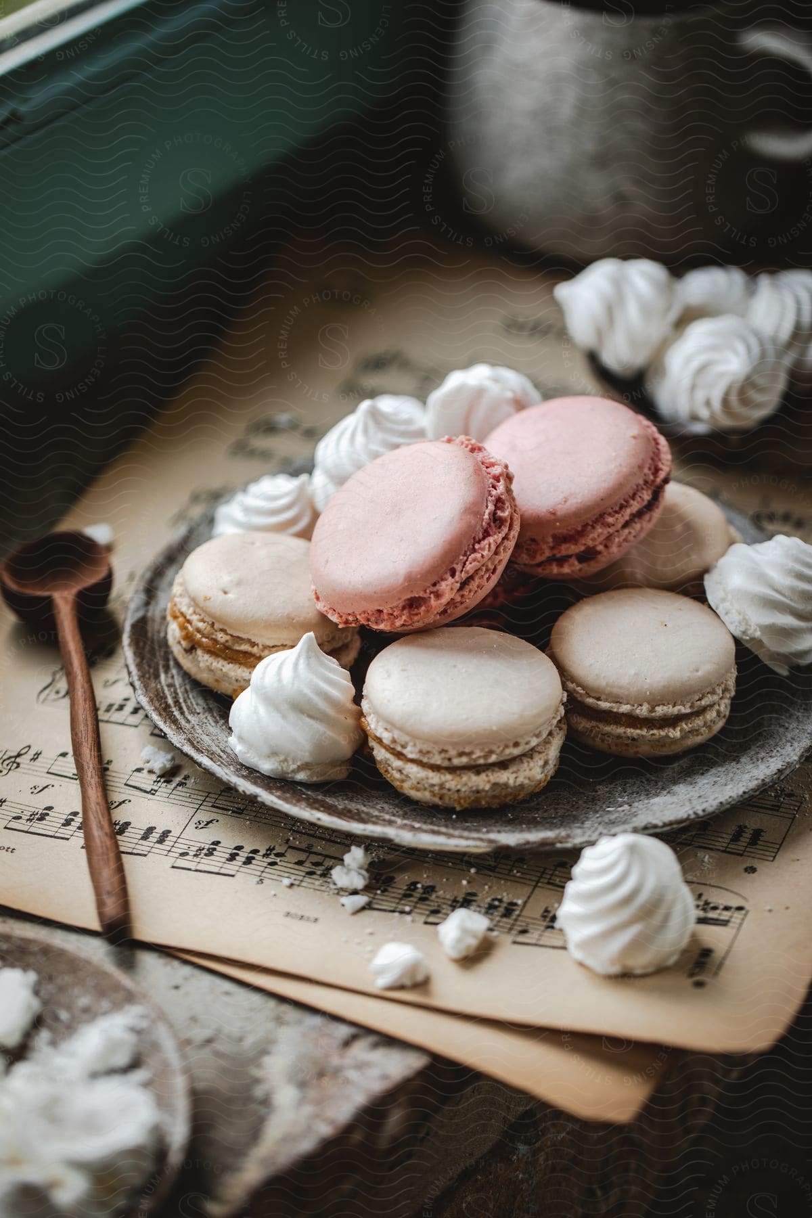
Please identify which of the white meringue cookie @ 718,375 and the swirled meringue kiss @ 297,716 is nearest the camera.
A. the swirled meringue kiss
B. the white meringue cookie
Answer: A.
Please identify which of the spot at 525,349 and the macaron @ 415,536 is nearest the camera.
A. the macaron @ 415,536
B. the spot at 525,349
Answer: A.
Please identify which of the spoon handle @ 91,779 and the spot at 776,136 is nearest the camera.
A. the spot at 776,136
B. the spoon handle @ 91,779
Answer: B.
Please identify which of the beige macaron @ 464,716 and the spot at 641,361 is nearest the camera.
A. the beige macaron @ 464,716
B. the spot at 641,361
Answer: A.
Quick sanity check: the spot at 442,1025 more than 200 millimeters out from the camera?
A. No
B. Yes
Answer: B.
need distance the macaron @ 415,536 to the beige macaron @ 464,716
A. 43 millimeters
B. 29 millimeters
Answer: A.
